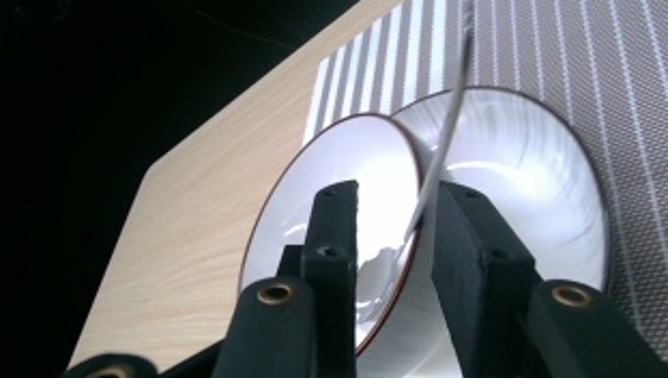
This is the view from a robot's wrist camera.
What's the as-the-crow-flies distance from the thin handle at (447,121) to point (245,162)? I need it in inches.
12 in
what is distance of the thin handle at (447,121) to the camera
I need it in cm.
23 cm
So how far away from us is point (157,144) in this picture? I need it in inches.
58 in
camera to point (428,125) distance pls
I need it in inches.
10 in
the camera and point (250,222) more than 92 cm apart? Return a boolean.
false
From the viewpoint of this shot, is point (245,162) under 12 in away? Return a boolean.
false
